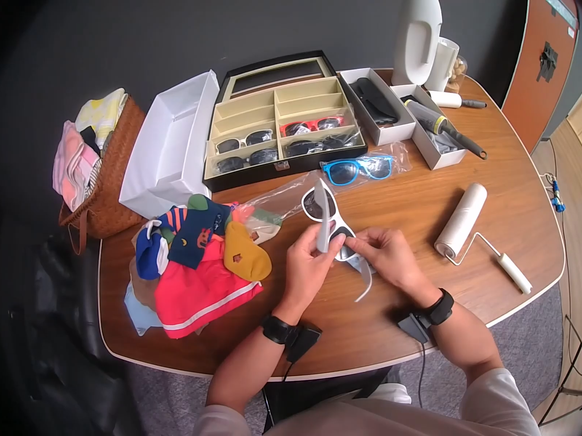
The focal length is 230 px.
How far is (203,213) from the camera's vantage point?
0.370 meters

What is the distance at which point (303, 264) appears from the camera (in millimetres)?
317

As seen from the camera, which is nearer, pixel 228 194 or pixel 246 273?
pixel 246 273

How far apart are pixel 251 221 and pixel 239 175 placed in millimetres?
313

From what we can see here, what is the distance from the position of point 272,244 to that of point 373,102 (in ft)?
1.333

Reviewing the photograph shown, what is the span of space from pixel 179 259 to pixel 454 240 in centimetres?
46.1

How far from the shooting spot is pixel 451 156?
355mm

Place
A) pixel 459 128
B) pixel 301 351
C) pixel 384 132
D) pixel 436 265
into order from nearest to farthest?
pixel 301 351 → pixel 436 265 → pixel 384 132 → pixel 459 128

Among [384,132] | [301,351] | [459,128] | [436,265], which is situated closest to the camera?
[301,351]

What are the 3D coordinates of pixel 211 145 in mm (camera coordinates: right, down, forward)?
(-191, -172, 490)

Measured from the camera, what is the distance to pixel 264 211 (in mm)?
413

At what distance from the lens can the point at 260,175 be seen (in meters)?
0.658

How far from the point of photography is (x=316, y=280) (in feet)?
1.036

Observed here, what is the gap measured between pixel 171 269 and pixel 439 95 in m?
0.718

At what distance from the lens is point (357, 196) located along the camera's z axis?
0.415m

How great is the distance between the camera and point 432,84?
455 mm

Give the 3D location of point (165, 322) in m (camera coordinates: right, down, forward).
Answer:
(-0.221, 0.176, 0.312)

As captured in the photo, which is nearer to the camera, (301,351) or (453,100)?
(301,351)

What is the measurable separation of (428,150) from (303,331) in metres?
0.418

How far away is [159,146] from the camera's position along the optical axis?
57.5 centimetres

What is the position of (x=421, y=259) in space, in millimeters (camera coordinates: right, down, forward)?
(233, 74, 348)

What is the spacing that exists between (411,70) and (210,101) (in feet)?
1.743

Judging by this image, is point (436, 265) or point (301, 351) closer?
point (301, 351)
